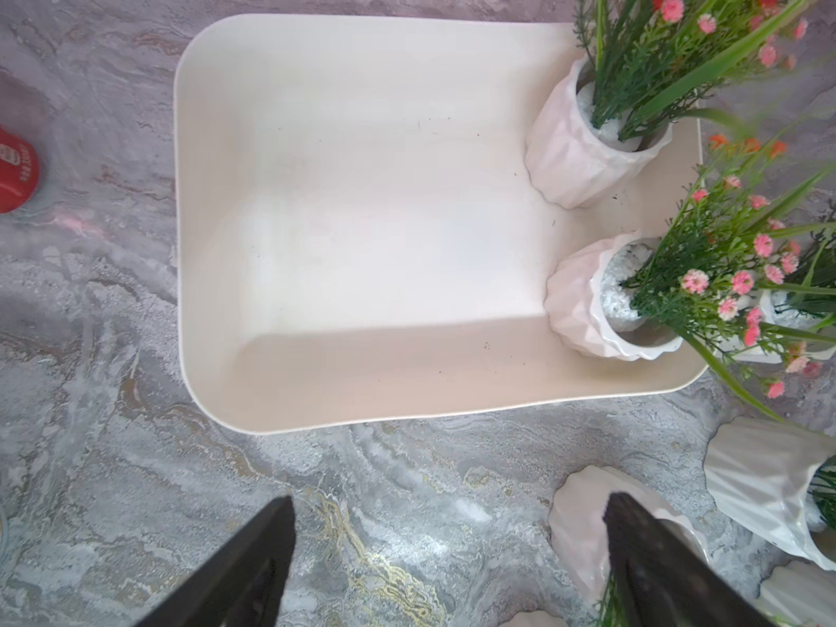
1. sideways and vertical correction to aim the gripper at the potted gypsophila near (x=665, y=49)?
right 0.119 metres, up 0.121 metres
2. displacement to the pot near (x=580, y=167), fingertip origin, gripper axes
right 0.096 metres, up 0.058 metres, forward 0.218 metres
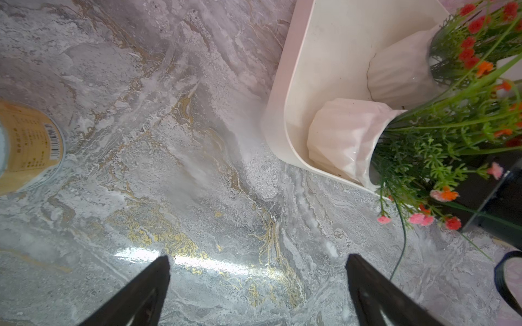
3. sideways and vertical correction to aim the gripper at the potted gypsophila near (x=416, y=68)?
right 0.205 metres, up 0.081 metres
